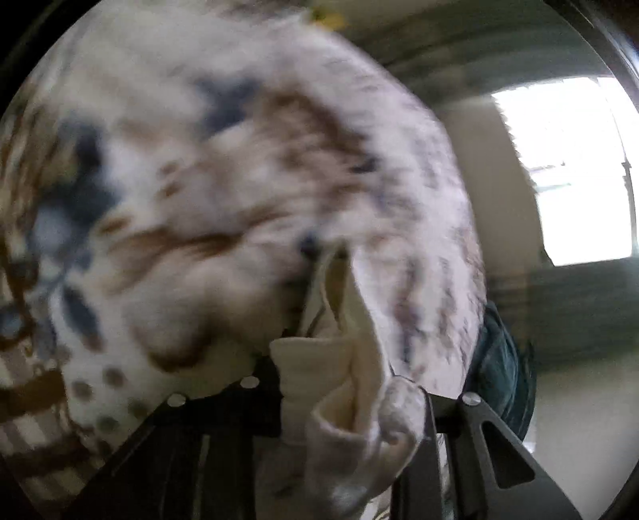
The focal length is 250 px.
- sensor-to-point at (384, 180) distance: 287 millimeters
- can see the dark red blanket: N
